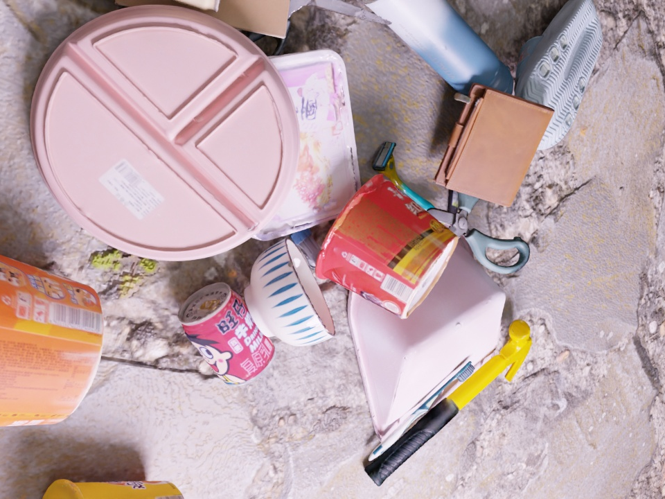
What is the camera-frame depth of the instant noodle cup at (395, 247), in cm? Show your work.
Edges: (391, 181), (318, 277)
Physical span parallel to the image plane ≈ 13.2 cm
Apparent span = √((391 − 318)² + (277 − 181)²) = 121 px
Focal length ≈ 640 px
Depth = focal length × physical span ÷ apparent span = 640 × 13.2 ÷ 121 = 69.8 cm
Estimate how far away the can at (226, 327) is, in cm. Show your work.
Edges: (195, 291), (254, 377)
Physical span parallel to the image plane ≈ 10.9 cm
Apparent span = √((254 − 195)² + (377 − 291)²) = 104 px
Depth = focal length × physical span ÷ apparent span = 640 × 10.9 ÷ 104 = 67.1 cm
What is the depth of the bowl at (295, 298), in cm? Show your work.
Edges: (266, 249), (313, 345)
Physical span parallel to the image plane ≈ 11.3 cm
Apparent span = √((313 − 266)² + (345 − 249)²) = 107 px
Depth = focal length × physical span ÷ apparent span = 640 × 11.3 ÷ 107 = 67.6 cm
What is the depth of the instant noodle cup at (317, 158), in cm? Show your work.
Edges: (320, 49), (302, 230)
Physical span parallel to the image plane ≈ 18.5 cm
Apparent span = √((320 − 302)² + (230 − 49)²) = 182 px
Depth = focal length × physical span ÷ apparent span = 640 × 18.5 ÷ 182 = 65.1 cm
